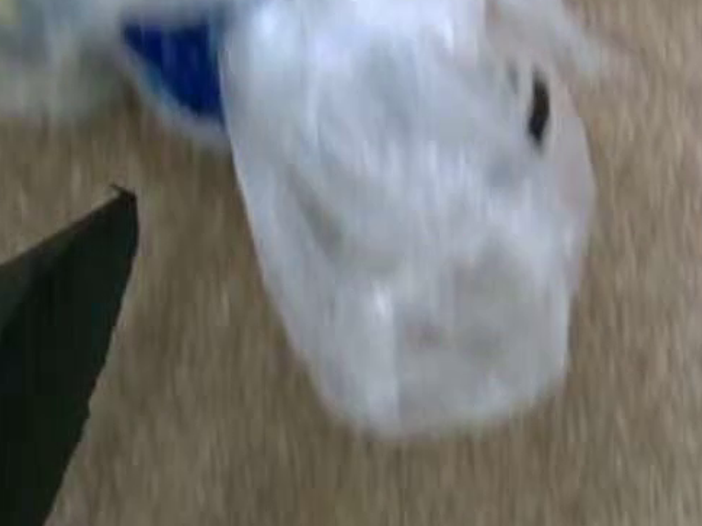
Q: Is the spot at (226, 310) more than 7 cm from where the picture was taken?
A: Yep.
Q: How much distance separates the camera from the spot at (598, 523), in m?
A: Somewhere near 0.197 m.
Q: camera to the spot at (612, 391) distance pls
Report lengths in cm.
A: Somewhere near 20.6 cm.
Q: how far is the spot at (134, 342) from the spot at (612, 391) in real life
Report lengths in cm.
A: About 13.4 cm.
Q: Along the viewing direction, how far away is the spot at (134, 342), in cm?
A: 15.8 cm from the camera.
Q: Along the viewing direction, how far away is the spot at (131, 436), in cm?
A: The spot at (131, 436) sits about 15.5 cm away.
